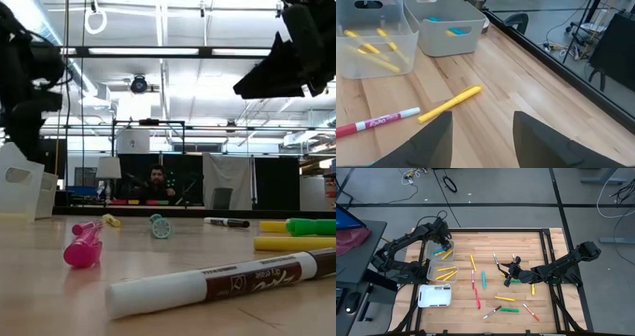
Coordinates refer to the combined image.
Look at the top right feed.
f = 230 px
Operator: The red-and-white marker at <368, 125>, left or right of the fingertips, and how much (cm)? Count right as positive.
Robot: -13.6
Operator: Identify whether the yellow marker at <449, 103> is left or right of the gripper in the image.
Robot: left
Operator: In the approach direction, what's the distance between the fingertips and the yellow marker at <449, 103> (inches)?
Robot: 8.9
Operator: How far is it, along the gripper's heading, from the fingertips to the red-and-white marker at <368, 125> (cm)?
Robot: 16.4
